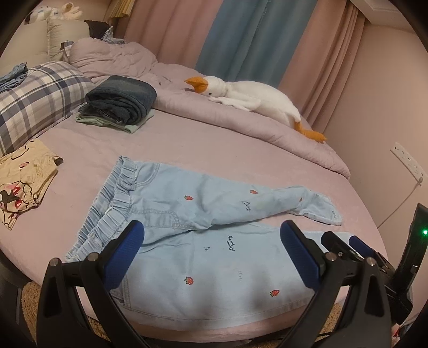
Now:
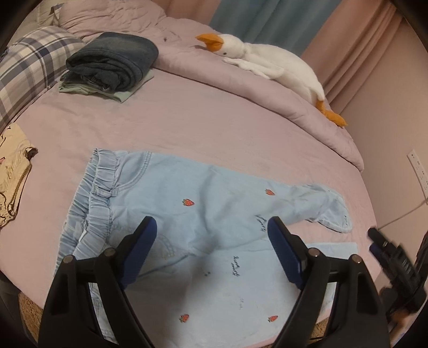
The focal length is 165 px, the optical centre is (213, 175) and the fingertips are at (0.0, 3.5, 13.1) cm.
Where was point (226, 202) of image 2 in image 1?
[218, 197]
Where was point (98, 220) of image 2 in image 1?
[121, 203]
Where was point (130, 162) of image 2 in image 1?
[144, 168]
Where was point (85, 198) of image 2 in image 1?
[111, 187]
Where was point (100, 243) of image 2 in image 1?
[120, 219]
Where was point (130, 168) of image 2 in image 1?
[144, 172]
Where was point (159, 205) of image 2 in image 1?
[166, 198]
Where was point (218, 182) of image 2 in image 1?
[211, 184]
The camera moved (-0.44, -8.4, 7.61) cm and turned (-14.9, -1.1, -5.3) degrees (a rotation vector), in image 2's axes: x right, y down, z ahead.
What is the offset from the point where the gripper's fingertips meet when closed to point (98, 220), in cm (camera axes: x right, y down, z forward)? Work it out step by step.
Same point in image 1: (121, 203)
Lens distortion: too large to triangulate
Estimated depth ≈ 15.7 cm
Right of the camera ≈ -13.7 cm
Down from the camera ≈ 5.3 cm
From the fingertips = (right, down, depth) - fingertips = (-13.7, 5.3, 15.7) - (0.0, 3.5, 13.1) = (-13.7, 1.8, 2.6) cm
Between the fingers? no
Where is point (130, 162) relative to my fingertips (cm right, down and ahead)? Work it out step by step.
Same point in image 1: (144, 168)
Lens distortion: small
With the camera's turn undone = (144, 168) rotated by (14.9, 1.1, 5.3) degrees = (147, 117)
Parallax in y = 117 - 162 = -45 px
Pixels from centre = 117 - 175 = -58 px
Depth = (focal length × move down - pixels from centre × move ahead) / parallax = (165 × (-8.4) - (-58) × 7.61) / (-45) = (-1386 - (-441.38)) / (-45) = -944.62 / (-45) = 21.0 cm
Right of the camera ≈ -11.6 cm
Down from the camera ≈ -1.8 cm
From the fingertips = (right, down, depth) - fingertips = (-11.6, -1.8, 21.0) - (0.0, 3.5, 13.1) = (-11.6, -5.3, 7.9) cm
Between the fingers? no
